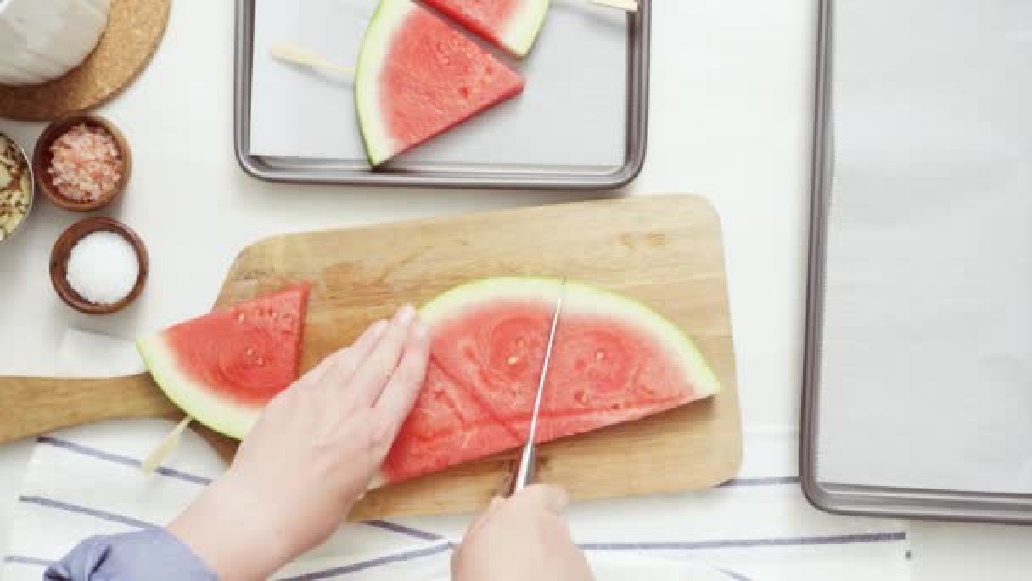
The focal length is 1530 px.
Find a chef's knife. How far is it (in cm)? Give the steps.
Pixel: (533, 418)
Edges: (518, 491), (564, 279)
Size in pixels = sqrt((564 - 518)^2 + (491 - 279)^2) = 217 px
Actual size ≈ 14.5 cm
Distance from the camera = focal length * actual size / size in pixels = 1530 * 14.5 / 217 = 102.2 cm
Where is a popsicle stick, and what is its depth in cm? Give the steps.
Pixel: (308, 60)
Edges: (270, 48), (353, 73)
Size in pixels = sqrt((353 - 270)^2 + (73 - 48)^2) = 87 px
Actual size ≈ 6.1 cm
Distance from the camera = focal length * actual size / size in pixels = 1530 * 6.1 / 87 = 107.3 cm
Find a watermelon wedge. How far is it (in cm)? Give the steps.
Pixel: (510, 367)
Edges: (418, 398), (689, 340)
Size in pixels = sqrt((689 - 418)^2 + (398 - 340)^2) = 277 px
Actual size ≈ 19.1 cm
Distance from the camera = focal length * actual size / size in pixels = 1530 * 19.1 / 277 = 105.5 cm
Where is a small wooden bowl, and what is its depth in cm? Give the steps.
Pixel: (67, 250)
Edges: (53, 282), (141, 243)
Size in pixels = sqrt((141 - 53)^2 + (282 - 243)^2) = 96 px
Actual size ≈ 6.6 cm
Distance from the camera = focal length * actual size / size in pixels = 1530 * 6.6 / 96 = 105.2 cm
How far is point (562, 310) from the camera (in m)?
1.06
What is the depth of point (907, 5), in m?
1.05
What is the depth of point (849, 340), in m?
1.05
